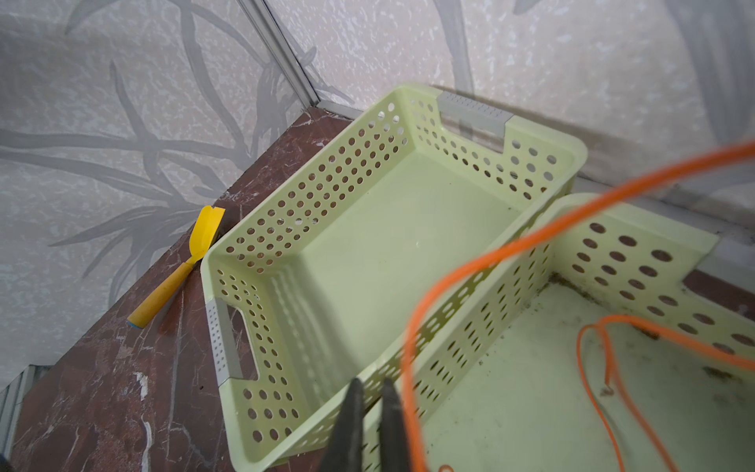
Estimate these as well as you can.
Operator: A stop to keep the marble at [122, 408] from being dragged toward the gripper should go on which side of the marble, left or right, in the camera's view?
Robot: Right.
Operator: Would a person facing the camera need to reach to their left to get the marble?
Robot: No.
